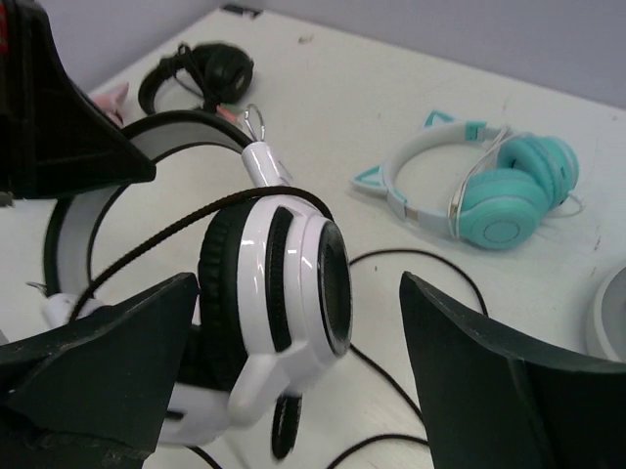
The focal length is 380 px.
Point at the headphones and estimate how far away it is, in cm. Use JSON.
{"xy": [499, 205], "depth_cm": 35.8}
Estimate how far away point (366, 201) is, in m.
0.473
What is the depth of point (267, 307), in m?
0.156
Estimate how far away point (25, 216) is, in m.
0.545
